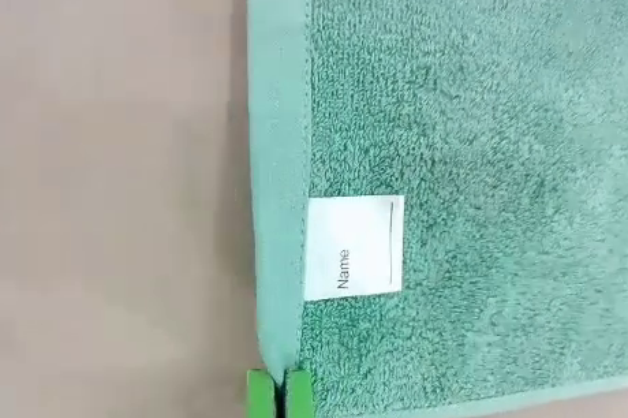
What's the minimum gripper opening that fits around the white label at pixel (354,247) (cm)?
3.1 cm
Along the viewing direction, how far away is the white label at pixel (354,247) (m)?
0.152 m
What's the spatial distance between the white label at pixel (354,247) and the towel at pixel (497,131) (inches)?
2.4 in
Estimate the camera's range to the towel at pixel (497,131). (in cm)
14.4 cm
